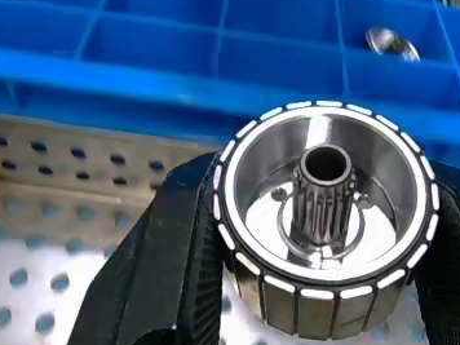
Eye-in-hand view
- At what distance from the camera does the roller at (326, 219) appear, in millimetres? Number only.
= 77
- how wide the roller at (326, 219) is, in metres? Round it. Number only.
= 0.03
